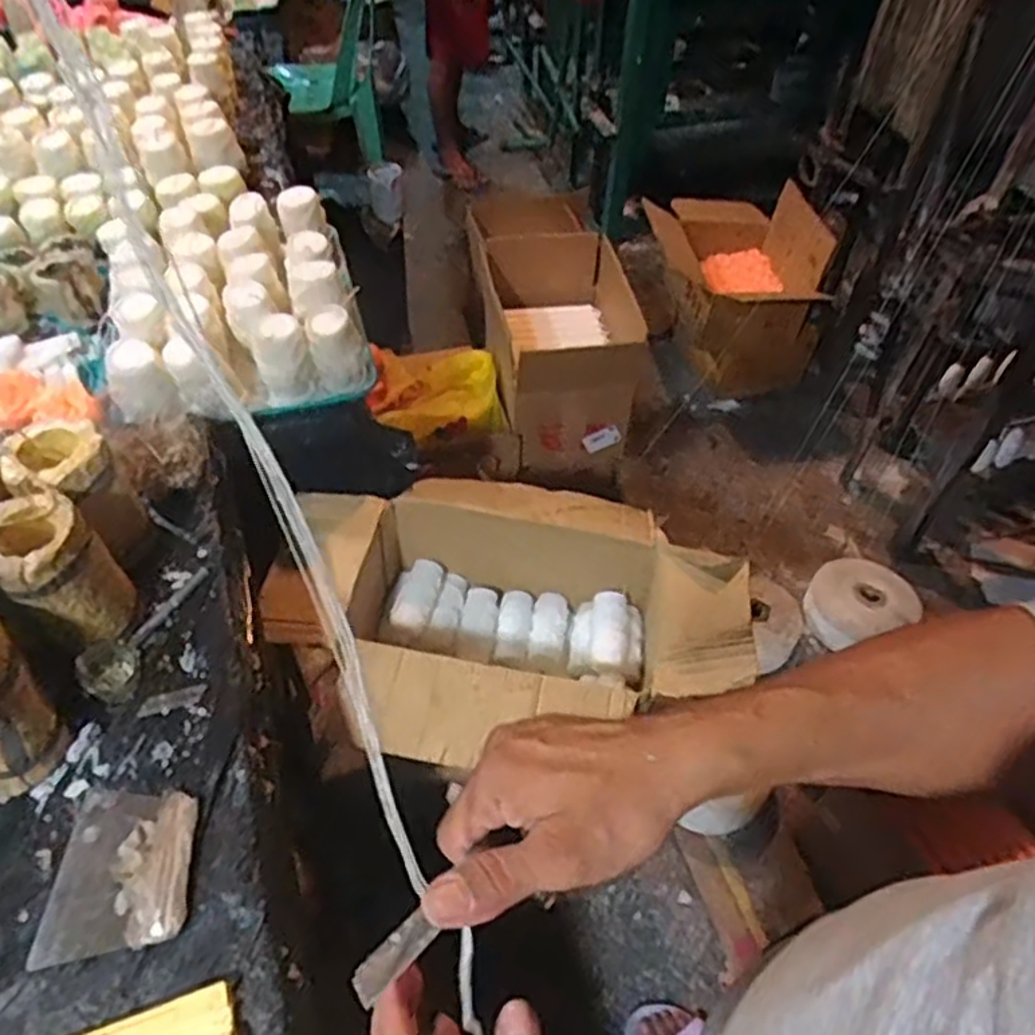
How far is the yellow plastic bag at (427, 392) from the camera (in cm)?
160.4
